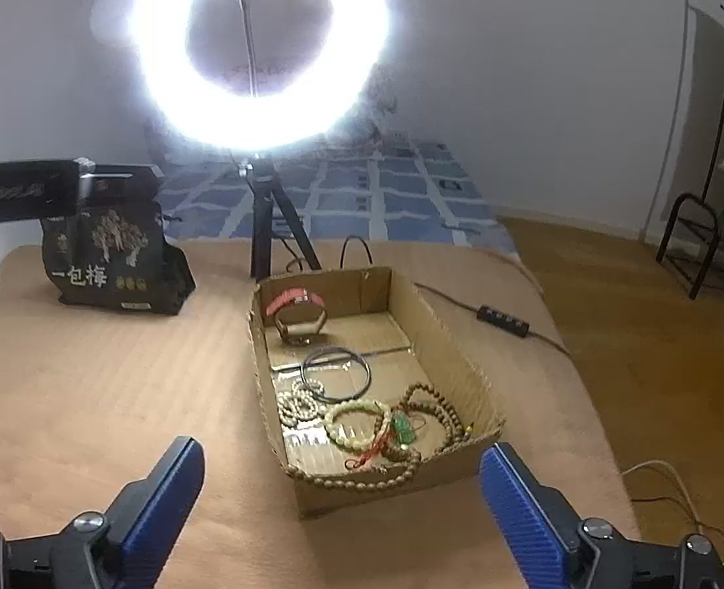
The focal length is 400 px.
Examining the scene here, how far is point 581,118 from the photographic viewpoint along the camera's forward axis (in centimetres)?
148.8

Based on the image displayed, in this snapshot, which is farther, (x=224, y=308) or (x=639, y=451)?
(x=639, y=451)

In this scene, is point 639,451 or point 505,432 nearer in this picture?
point 505,432

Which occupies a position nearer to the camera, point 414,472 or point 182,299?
point 414,472

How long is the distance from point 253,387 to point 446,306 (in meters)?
0.270

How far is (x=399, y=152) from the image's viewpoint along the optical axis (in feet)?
4.410

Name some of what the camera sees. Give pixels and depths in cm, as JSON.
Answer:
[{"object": "tan bed", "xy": [105, 400], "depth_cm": 34.8}]

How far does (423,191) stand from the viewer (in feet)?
3.212

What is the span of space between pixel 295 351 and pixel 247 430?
0.360 feet

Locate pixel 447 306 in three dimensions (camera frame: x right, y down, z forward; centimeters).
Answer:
(11.3, 1.5, 52.4)

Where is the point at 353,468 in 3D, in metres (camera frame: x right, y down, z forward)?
(-0.005, 0.137, 0.298)

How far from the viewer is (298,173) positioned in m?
1.051

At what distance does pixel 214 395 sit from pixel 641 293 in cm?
153.4

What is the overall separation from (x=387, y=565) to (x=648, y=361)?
110.5 centimetres

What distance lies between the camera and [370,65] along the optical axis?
34.2 cm

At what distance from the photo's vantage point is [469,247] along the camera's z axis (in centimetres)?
67.8

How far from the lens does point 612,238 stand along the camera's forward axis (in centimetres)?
172.5

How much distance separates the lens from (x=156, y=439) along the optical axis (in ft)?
1.041
